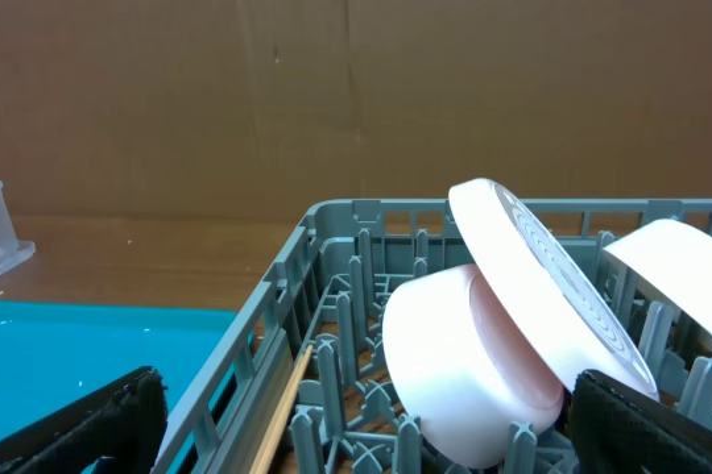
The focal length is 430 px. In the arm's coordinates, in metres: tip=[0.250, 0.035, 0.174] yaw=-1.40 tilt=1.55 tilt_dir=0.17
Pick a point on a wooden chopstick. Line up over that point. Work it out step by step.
Wooden chopstick: at (288, 395)
Where the gripper would land: below the picture
Gap right in the picture ≈ -0.066 m
Gap up in the picture ≈ 0.154 m
Picture right, in the arm's axes = (cos(yaw), sin(yaw)) = (cos(-1.40), sin(-1.40)) = (0.170, -0.985)
Picture up, in the arm's axes = (-sin(yaw), cos(yaw)) = (0.985, 0.170)
Move = gap right · picture right + gap up · picture up = -0.066 · (0.170, -0.985) + 0.154 · (0.985, 0.170) = (0.140, 0.091) m
Target = tip + move = (0.250, 0.035) + (0.140, 0.091) = (0.390, 0.126) m
Distance to move = √(0.140² + 0.091²) = 0.167 m
Lined up before the move (within 0.02 m)? 0.167 ≥ 0.02, so no
